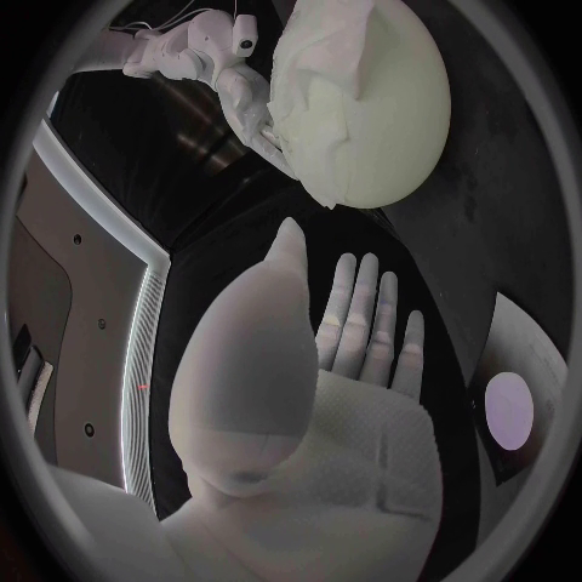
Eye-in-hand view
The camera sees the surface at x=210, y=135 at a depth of 27 inches.
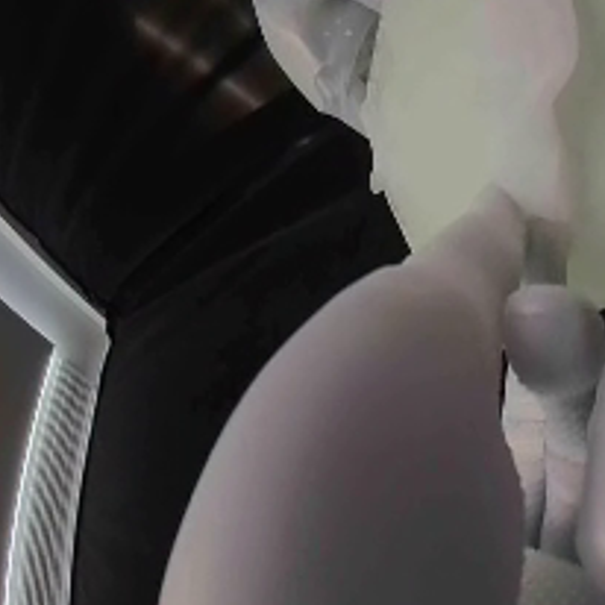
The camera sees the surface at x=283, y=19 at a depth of 9 inches.
